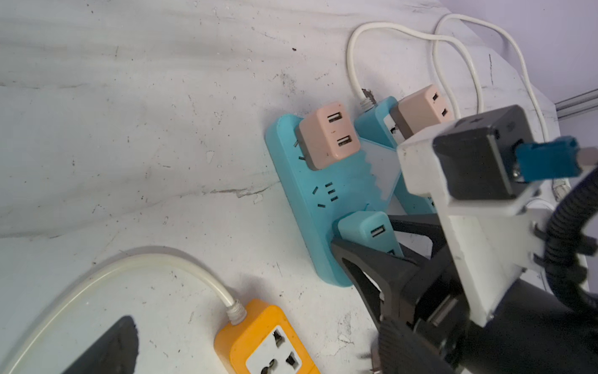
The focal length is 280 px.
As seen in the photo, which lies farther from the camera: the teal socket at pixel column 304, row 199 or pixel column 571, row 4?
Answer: Pixel column 571, row 4
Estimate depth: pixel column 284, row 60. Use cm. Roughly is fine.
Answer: 30 cm
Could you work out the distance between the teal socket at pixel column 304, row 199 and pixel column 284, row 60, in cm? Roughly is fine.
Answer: 15 cm
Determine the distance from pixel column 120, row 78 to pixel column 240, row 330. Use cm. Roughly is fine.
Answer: 20 cm
